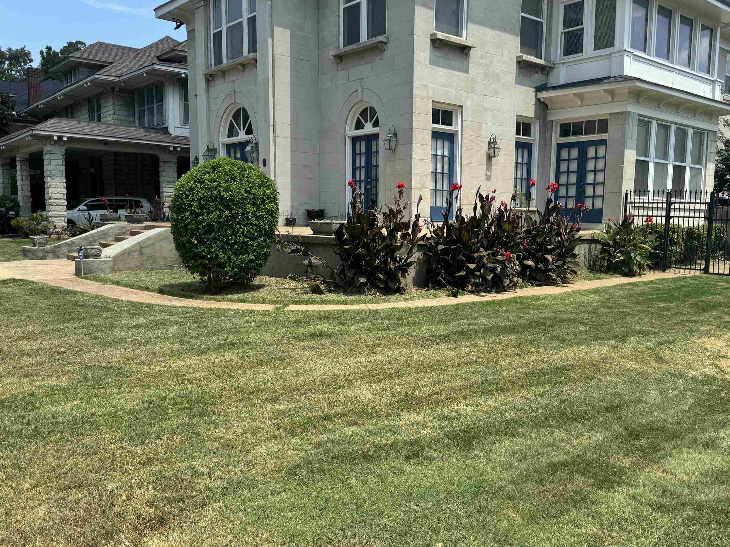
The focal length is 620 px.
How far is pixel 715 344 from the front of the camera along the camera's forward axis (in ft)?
22.0

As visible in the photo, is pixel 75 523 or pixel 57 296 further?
pixel 57 296

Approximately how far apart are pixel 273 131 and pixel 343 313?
7.42m

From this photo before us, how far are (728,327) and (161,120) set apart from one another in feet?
78.4

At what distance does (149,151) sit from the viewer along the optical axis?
24514mm

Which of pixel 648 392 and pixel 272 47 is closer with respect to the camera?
pixel 648 392

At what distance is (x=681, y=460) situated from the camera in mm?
3699

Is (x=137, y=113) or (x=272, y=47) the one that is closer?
(x=272, y=47)

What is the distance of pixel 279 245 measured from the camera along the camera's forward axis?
1145 centimetres

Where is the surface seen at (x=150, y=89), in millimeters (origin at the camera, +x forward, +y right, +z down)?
(27304, -9147, -7848)

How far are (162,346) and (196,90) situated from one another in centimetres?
1339

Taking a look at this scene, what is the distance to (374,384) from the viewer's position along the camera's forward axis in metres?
5.19

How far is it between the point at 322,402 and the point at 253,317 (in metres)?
3.67

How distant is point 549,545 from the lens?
277 centimetres

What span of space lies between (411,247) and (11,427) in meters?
6.97

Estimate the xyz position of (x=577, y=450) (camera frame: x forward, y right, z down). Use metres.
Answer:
(3.83, 1.34, 1.11)

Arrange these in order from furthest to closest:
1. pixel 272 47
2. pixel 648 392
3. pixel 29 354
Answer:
1. pixel 272 47
2. pixel 29 354
3. pixel 648 392

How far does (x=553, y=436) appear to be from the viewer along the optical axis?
4.06 m

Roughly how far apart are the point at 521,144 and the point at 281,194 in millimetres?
6159

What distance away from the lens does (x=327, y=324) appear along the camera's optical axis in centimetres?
768

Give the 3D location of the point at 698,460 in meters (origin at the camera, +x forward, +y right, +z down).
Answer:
(3.70, 2.04, 1.15)

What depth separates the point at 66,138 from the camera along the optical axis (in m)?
22.2

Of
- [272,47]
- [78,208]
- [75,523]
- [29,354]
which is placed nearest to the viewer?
[75,523]
